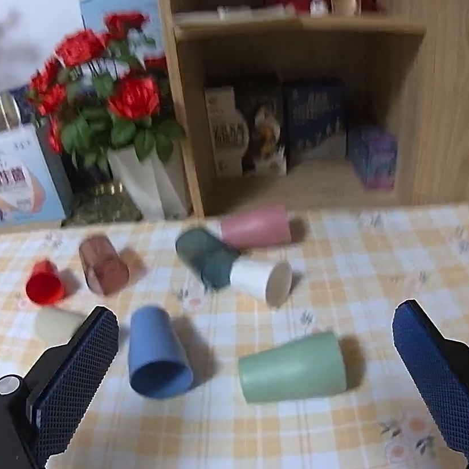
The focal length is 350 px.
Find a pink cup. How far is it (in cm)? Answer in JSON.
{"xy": [265, 225], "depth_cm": 55.7}
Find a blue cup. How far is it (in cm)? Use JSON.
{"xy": [161, 372], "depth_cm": 39.3}
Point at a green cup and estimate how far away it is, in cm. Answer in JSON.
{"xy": [307, 367], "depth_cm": 32.9}
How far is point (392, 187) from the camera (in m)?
0.754
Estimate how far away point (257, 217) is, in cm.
56.3
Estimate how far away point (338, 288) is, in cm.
49.9
